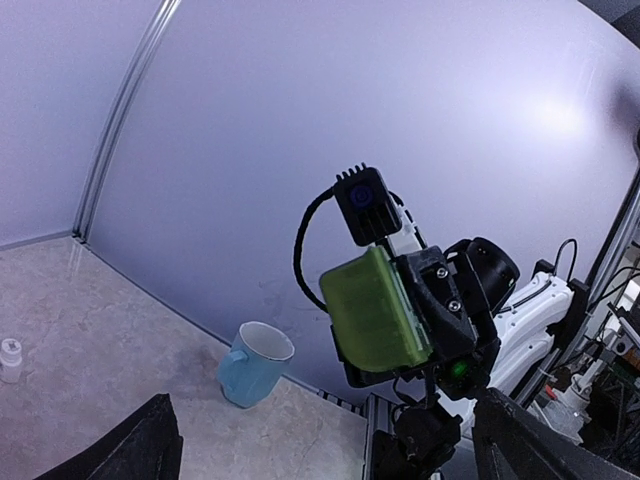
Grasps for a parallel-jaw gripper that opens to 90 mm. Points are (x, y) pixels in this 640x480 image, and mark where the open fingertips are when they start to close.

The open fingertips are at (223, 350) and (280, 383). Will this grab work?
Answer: Yes

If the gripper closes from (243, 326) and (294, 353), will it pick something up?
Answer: No

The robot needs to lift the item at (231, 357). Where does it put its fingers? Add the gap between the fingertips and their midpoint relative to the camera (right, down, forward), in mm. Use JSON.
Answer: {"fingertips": [[229, 343], [287, 372]], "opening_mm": 90, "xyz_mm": [-87, 162, 465]}

